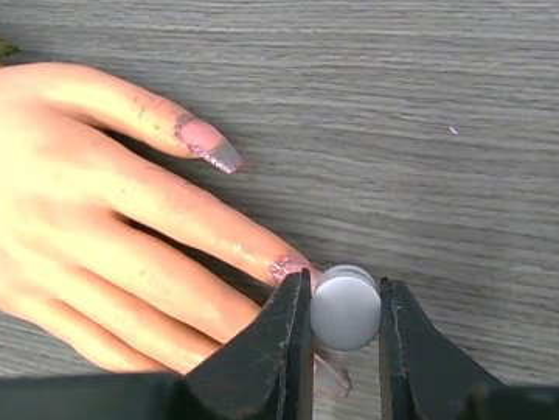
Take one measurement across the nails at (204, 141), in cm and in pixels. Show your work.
Physical span ~ 2.5 cm
Endpoints: (178, 120), (238, 168)
Apparent span = sqrt((238 - 178)**2 + (168 - 120)**2) = 77 px
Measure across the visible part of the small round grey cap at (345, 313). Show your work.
Physical span ~ 1.8 cm
Endpoints: (345, 266), (345, 350)
Apparent span = 350 - 266 = 84 px
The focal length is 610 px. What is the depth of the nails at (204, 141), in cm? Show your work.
Depth = focal length * physical span / apparent span = 610 * 2.5 / 77 = 19.8 cm
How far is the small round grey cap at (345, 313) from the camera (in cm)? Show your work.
Depth = focal length * physical span / apparent span = 610 * 1.8 / 84 = 13.1 cm
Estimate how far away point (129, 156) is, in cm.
18.5
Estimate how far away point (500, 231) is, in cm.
17.2
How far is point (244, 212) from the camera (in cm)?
19.7
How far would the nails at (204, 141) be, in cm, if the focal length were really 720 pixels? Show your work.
Depth = focal length * physical span / apparent span = 720 * 2.5 / 77 = 23.4 cm
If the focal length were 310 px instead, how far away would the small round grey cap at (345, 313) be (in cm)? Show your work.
Depth = focal length * physical span / apparent span = 310 * 1.8 / 84 = 6.6 cm
